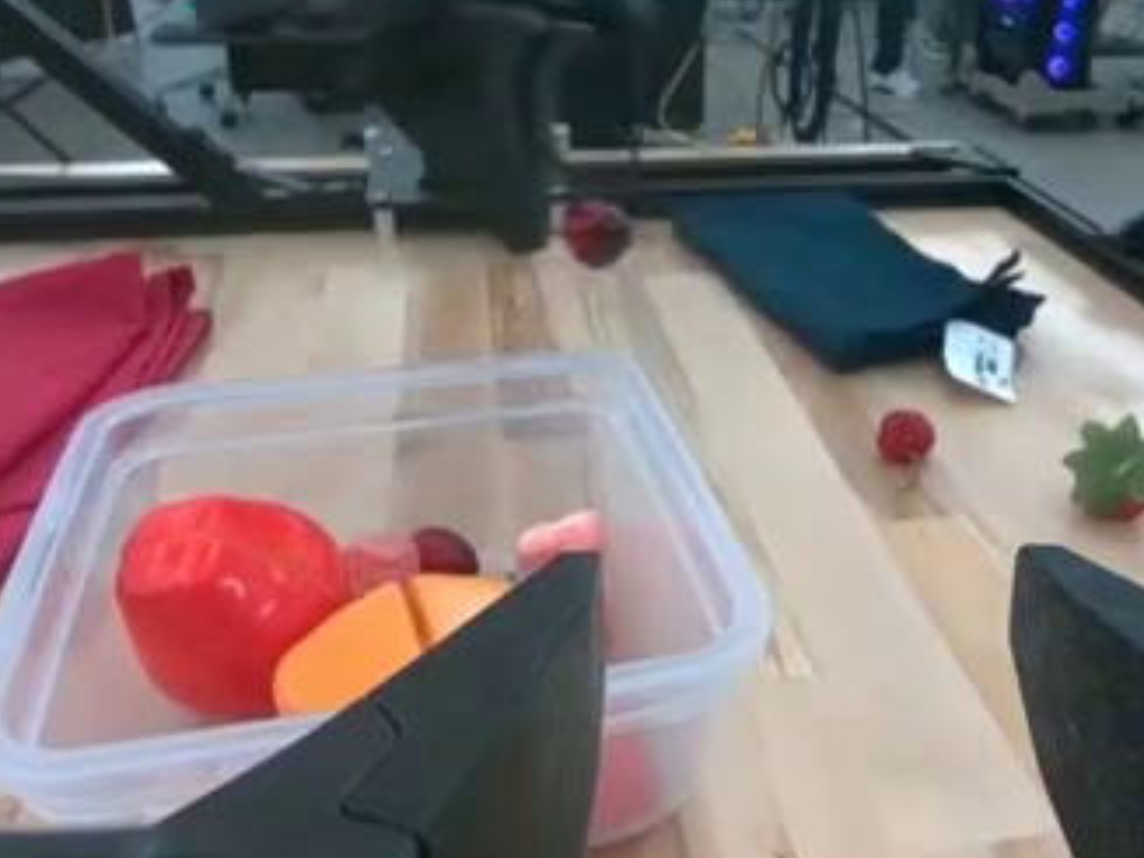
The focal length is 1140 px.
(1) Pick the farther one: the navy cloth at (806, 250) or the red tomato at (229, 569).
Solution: navy cloth
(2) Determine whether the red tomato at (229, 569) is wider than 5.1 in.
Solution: no
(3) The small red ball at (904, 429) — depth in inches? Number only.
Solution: 18.2
